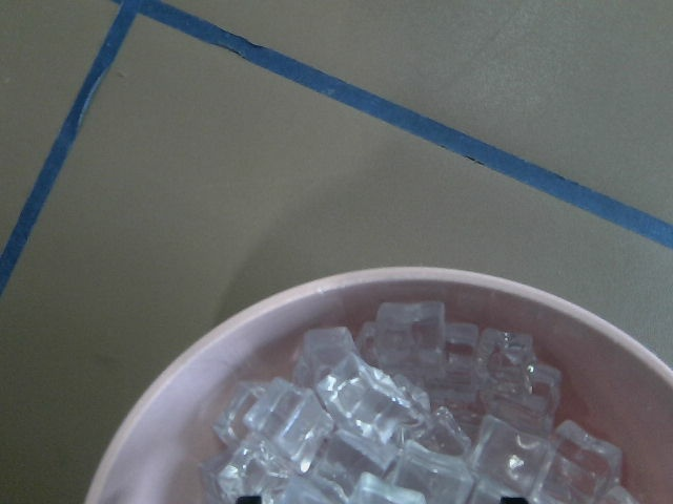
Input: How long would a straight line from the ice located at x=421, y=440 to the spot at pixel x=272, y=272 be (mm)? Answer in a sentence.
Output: As the crow flies, the ice located at x=421, y=440 to the spot at pixel x=272, y=272 is 105mm.
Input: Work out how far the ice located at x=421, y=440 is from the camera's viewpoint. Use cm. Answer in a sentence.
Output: The z-distance from the camera to the ice located at x=421, y=440 is 18.1cm.
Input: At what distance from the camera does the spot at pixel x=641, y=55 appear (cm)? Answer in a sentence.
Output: From the viewpoint of this photo, the spot at pixel x=641, y=55 is 22.9cm away.
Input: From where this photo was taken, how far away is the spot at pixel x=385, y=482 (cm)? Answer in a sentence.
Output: The camera sees the spot at pixel x=385, y=482 at a depth of 17.1cm.
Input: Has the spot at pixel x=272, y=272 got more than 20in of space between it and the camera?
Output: No
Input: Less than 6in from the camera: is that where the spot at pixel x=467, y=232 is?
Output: No
